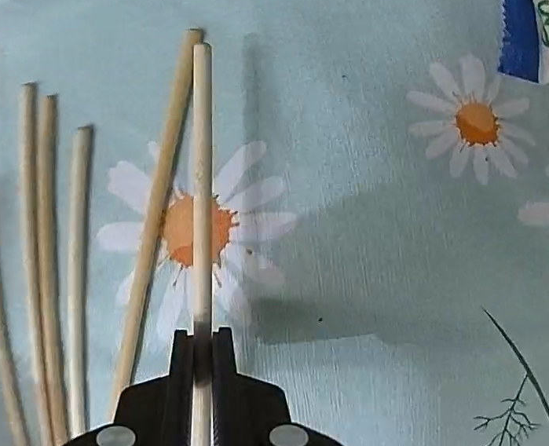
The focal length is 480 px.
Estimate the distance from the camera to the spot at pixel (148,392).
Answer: 9.1 cm
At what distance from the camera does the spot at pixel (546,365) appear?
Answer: 12.3 cm
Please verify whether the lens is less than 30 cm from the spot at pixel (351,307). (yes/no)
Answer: Yes
